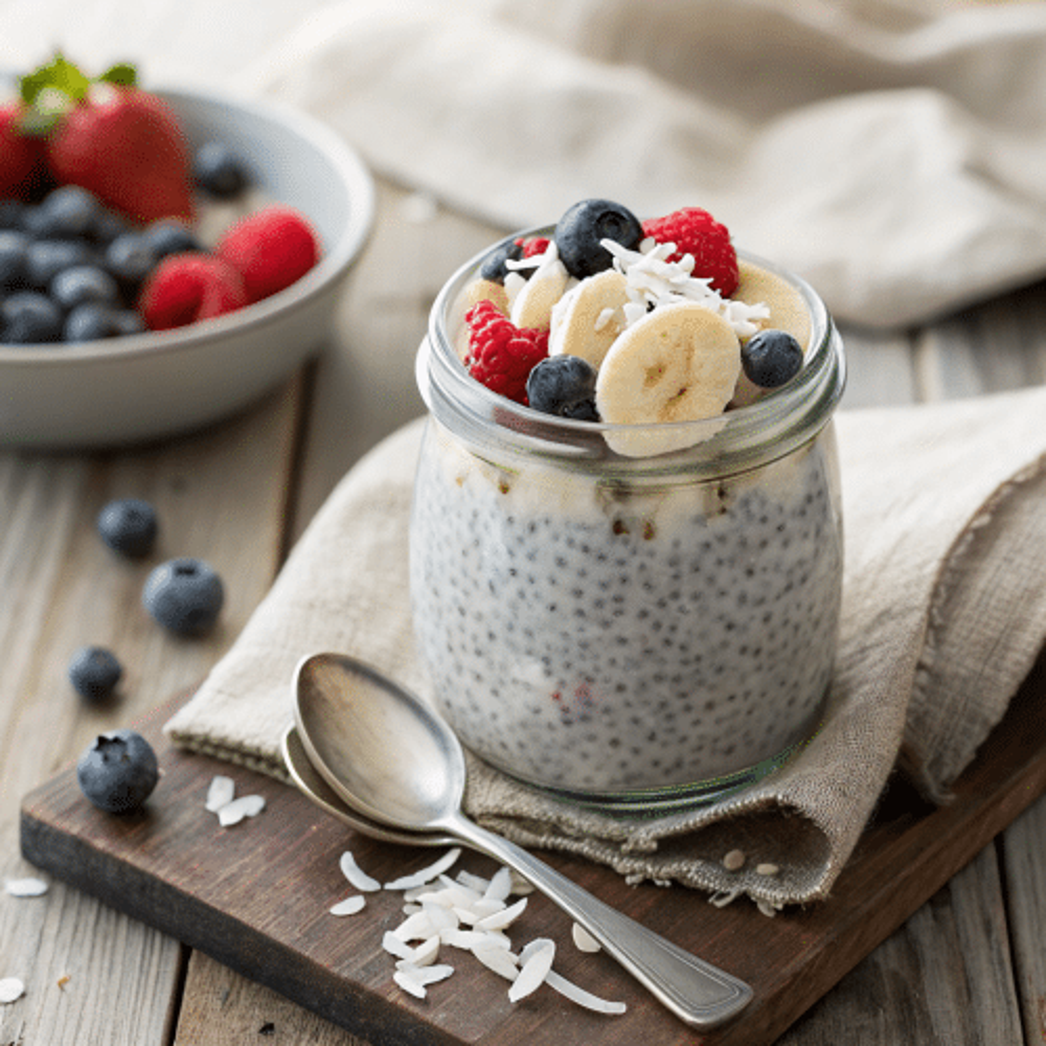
In this image, the depth of the blueberry seen at (590,235) is roughly forty-two centimetres.
The raspberry seen at (503,352) is at a depth of forty-one centimetres.
The banana slice seen at (668,377) sits forty centimetres from the camera.
The distance from the camera to the glass jar seen at (628,580) is forty-one centimetres.
The depth of the metal spoon seen at (429,800) is forty-five centimetres.
The photo places the spot at pixel (235,873) at a depth of forty-four centimetres.
When the spot at pixel (160,273) and the spot at pixel (595,578) are compared by distance to the camera, the closer is the spot at pixel (595,578).
